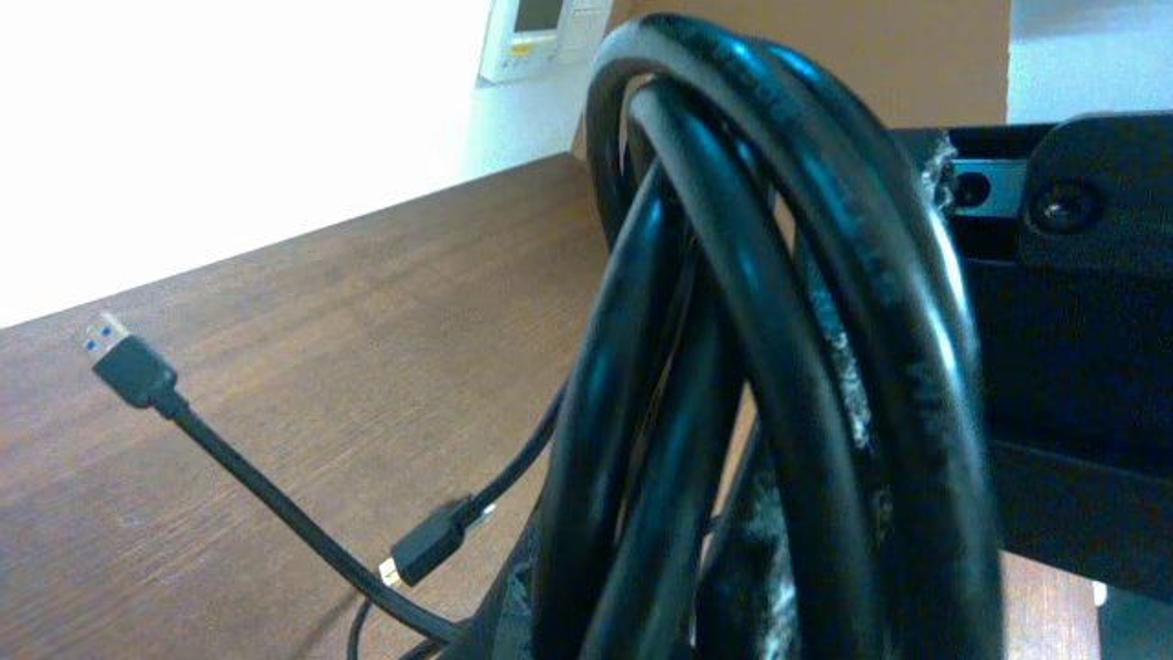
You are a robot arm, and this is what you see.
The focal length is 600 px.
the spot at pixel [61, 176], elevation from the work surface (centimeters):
11
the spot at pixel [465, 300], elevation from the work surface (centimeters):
0
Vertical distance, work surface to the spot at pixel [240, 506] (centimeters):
0
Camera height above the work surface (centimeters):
39
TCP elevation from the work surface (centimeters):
31
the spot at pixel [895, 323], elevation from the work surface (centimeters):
37
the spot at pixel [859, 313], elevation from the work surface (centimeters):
37
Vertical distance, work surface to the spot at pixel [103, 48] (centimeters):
19
